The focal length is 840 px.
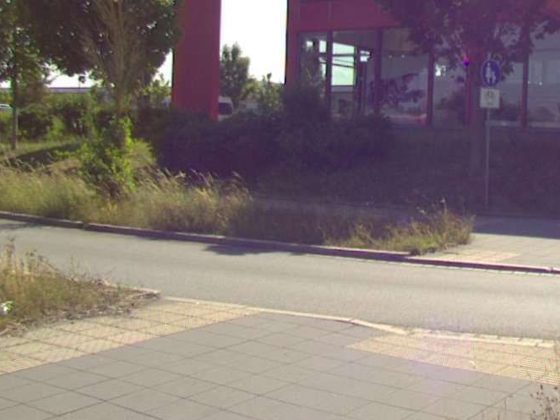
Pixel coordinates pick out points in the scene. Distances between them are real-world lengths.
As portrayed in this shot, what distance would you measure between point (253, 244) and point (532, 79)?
1622 centimetres

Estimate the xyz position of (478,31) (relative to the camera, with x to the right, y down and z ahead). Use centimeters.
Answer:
(477, -416, 1969)

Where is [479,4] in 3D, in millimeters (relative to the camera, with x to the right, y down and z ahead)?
(4328, -4334, 17717)

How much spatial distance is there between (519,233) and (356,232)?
10.6 feet

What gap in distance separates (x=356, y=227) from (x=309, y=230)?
748mm

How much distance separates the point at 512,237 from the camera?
44.4 feet

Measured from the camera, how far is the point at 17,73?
3037 cm

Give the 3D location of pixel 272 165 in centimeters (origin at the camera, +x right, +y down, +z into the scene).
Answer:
(-17, -125, 2459)

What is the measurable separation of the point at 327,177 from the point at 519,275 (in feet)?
39.2

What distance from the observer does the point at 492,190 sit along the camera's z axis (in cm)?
1894

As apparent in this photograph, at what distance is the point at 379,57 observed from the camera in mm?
29368

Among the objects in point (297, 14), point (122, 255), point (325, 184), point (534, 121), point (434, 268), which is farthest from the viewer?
point (297, 14)

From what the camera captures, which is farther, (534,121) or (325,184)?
(534,121)

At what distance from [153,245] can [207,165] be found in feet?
32.8

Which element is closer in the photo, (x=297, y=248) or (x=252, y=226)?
(x=297, y=248)

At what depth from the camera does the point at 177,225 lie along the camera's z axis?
47.2ft

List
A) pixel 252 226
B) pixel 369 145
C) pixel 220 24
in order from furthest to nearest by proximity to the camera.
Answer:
1. pixel 220 24
2. pixel 369 145
3. pixel 252 226

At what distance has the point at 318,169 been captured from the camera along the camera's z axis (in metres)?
22.7

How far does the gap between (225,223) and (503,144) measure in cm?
1307

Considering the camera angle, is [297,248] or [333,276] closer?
[333,276]

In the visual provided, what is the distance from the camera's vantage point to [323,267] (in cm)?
1105

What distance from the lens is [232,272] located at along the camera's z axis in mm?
10324

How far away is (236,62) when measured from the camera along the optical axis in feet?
187
